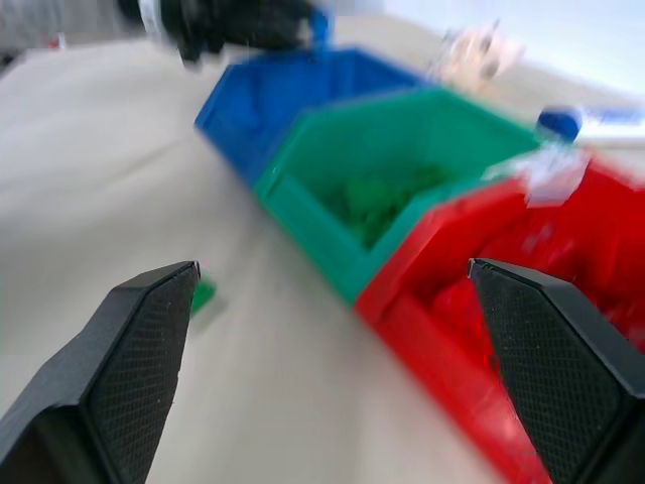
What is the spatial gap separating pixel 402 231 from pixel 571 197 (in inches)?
4.61

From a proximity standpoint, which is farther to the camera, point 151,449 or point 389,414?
point 389,414

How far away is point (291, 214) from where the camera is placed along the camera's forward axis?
244mm

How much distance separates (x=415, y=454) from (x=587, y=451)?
0.142 metres

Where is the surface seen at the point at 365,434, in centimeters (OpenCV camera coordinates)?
(2.4, 9.4, 19.3)

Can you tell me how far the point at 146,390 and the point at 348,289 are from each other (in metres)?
0.142

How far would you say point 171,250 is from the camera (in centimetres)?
27.1

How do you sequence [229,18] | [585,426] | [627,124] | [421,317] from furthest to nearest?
1. [627,124]
2. [229,18]
3. [421,317]
4. [585,426]

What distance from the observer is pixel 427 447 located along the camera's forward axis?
18.8 cm

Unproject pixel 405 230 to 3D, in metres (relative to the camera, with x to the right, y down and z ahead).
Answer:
(0.040, -0.005, 0.180)

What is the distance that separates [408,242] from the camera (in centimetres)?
17.7

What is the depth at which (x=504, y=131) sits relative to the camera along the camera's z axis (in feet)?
0.956

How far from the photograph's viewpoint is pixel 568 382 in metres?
0.064

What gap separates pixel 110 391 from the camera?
59mm

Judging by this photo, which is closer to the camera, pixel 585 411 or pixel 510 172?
pixel 585 411

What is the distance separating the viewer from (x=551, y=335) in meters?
0.069

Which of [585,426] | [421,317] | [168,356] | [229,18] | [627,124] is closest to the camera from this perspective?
[585,426]

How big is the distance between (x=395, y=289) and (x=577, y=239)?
12.2 cm

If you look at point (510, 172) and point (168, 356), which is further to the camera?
point (510, 172)

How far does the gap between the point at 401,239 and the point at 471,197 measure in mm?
39

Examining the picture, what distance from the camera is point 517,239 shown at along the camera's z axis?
0.717 ft

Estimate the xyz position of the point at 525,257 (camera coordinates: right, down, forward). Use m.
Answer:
(0.114, 0.009, 0.217)

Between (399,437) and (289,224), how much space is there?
0.131m
